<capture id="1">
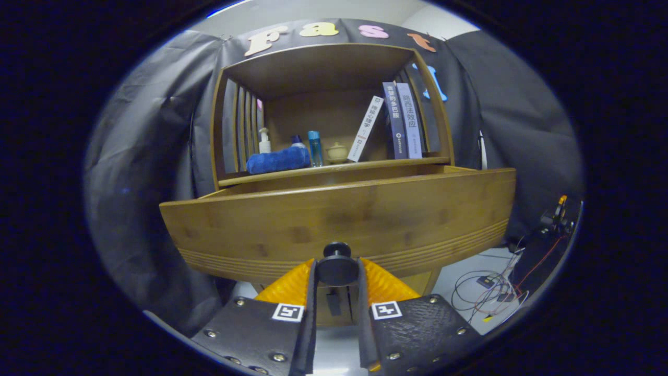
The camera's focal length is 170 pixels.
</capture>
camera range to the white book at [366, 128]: 47cm
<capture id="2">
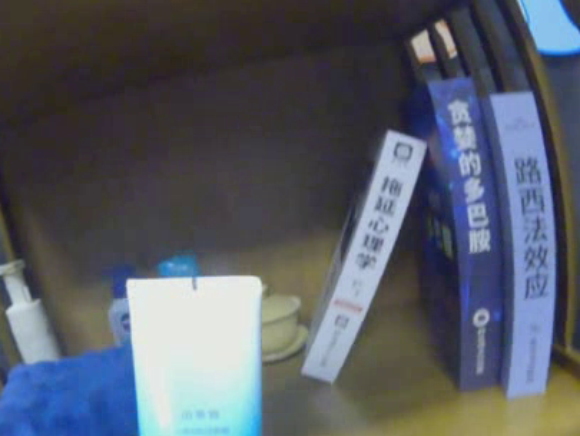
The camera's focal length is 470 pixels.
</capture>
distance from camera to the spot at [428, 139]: 36cm
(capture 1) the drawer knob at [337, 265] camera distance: 12cm
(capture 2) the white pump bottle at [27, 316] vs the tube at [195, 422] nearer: The tube
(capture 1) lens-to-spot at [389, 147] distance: 54cm
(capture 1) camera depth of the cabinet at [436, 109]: 31cm
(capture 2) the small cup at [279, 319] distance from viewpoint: 45cm
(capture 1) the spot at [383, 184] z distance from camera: 14cm
